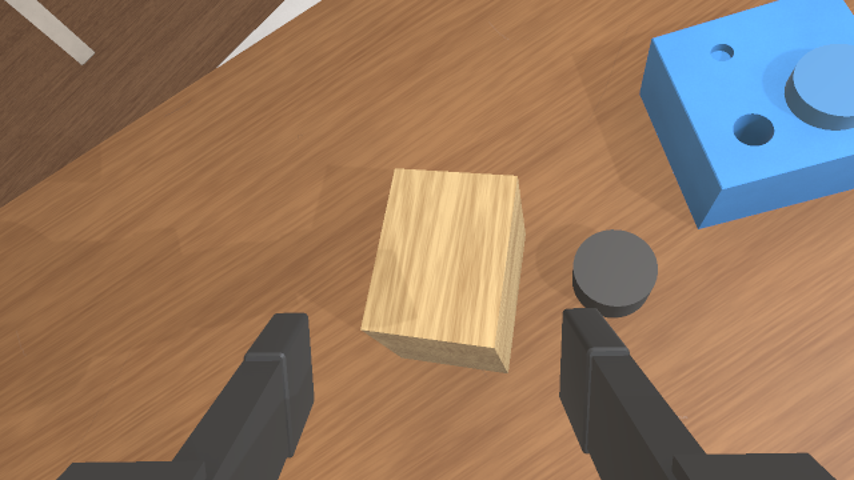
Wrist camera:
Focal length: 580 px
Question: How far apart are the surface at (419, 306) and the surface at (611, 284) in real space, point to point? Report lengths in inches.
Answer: 3

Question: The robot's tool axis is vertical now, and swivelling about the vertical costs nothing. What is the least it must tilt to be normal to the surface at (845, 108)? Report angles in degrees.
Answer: 1

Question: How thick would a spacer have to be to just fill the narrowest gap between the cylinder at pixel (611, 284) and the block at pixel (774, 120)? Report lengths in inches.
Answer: 1

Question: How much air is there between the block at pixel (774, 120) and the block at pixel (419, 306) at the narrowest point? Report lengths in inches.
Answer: 3

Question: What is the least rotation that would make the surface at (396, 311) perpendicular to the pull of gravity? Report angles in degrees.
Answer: 0

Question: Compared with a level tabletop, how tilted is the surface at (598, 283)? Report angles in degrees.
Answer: 0

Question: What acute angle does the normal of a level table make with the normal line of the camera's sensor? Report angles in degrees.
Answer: 24

